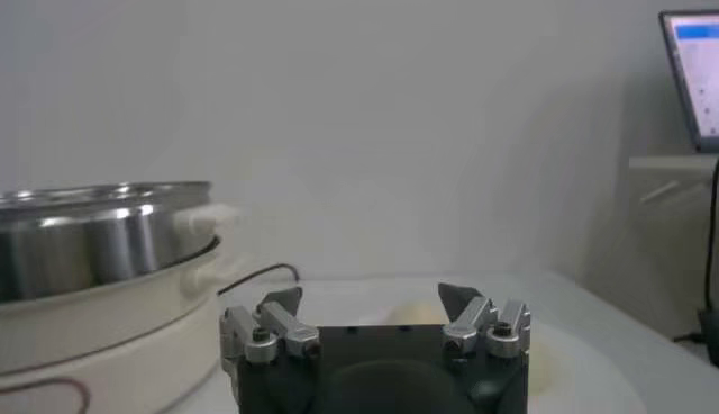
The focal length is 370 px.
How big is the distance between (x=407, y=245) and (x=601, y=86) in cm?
48.0

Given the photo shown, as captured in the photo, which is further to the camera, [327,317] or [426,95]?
[426,95]

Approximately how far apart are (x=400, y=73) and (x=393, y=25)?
8.3cm

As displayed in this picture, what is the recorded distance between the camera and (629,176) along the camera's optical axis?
73.5 cm

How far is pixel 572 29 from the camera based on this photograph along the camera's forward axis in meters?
0.68

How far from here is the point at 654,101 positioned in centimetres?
71.4

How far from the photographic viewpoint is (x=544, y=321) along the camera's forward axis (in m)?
0.53

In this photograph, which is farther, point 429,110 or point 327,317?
point 429,110

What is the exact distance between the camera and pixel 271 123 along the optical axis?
0.68 meters

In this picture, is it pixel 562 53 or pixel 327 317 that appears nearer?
pixel 327 317

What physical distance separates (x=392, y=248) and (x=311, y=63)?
0.38 meters

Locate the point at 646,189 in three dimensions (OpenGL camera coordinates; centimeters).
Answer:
(57.0, 4.4, -74.4)

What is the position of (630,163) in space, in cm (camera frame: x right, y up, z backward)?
(51.1, 9.1, -70.6)

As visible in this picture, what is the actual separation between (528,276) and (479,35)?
464 mm

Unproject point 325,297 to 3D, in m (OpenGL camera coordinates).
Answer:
(-0.069, -0.153, -0.664)

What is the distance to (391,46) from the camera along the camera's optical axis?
66.7 cm

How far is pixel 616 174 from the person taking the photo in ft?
2.42

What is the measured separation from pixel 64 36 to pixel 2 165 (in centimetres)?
25.3

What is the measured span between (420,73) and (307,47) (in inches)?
8.24

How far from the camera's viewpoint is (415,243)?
74.3cm

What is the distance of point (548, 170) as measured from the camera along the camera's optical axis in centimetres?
73.0
